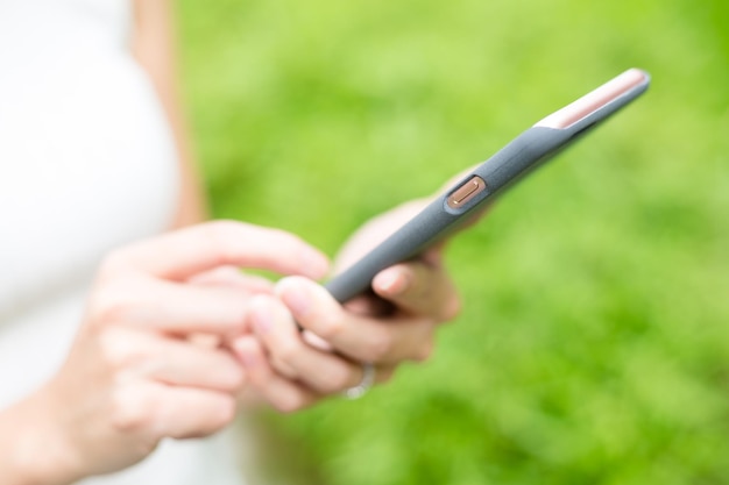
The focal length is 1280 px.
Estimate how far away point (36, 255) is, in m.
0.588
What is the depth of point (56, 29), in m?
0.636
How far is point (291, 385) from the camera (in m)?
0.565
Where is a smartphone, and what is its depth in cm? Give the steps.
Position in the image: (490, 180)
Edge pixels: (332, 294), (644, 71)
Apparent span = sqrt((644 - 332)^2 + (294 - 71)^2) = 384 px
True span ≈ 13.0 cm
Distance = focal length * true span / apparent span = 1280 * 13.0 / 384 = 43.3 cm
